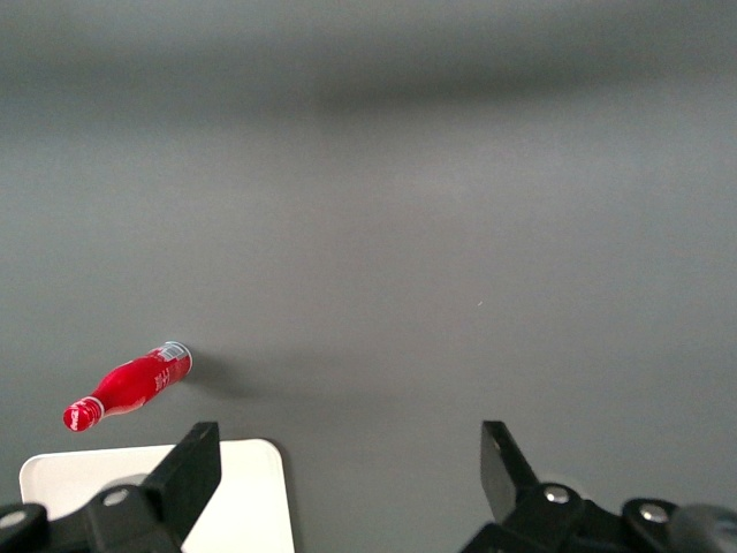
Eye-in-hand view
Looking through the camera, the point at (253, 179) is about 567 millimetres away.
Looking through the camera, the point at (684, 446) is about 588 millimetres away.
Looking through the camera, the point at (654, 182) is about 551 millimetres away.
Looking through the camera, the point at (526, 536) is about 78 millimetres away.
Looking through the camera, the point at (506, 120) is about 549 millimetres away.
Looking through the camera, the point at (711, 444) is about 586 millimetres away.
